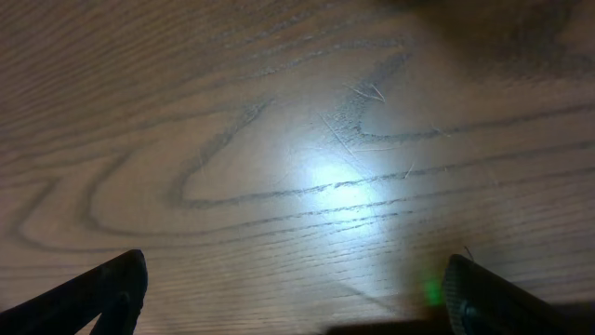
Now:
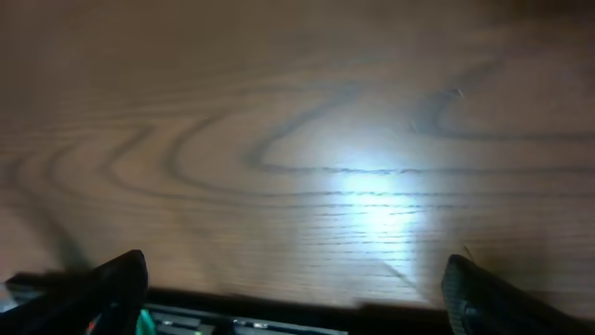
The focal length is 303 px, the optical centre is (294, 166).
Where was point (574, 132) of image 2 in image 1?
[501, 118]
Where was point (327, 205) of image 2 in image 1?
[267, 233]
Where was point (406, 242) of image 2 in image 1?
[358, 258]
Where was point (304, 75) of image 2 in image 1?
[207, 97]
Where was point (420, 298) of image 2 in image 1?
[385, 312]
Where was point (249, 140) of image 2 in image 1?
[165, 177]
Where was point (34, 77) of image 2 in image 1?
out of view
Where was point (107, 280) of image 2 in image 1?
on the gripper
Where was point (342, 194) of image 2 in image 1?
[280, 219]
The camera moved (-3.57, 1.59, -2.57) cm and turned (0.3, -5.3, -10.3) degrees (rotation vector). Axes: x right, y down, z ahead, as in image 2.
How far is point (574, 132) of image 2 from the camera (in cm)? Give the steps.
In image 1: (501, 118)
Lens distortion: small
Without the rotation = (501, 118) rotated by (-0.3, 5.3, 10.3) degrees = (550, 159)
Disparity in y = 159 − 132 = 27 px
Pixels from centre = 159 − 166 = -7 px
Depth = (focal length × move down − pixels from centre × move ahead) ÷ disparity = (303 × 1.59 − (-7) × (-2.57)) ÷ 27 = (481.77 − 17.99) ÷ 27 = 463.78 ÷ 27 = 17.2 cm
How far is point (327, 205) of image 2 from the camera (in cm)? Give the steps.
In image 1: (267, 233)
Lens distortion: small
Without the rotation = (267, 233) rotated by (-0.3, 5.3, 10.3) degrees = (283, 231)
Disparity in x = 283 − 327 = -44 px
Pixels from centre = 283 − 294 = -11 px
Depth = (focal length × move right − pixels from centre × move ahead) ÷ disparity = (303 × (-3.57) − (-11) × (-2.57)) ÷ (-44) = (-1081.71 − 28.27) ÷ (-44) = -1109.98 ÷ (-44) = 25.2 cm
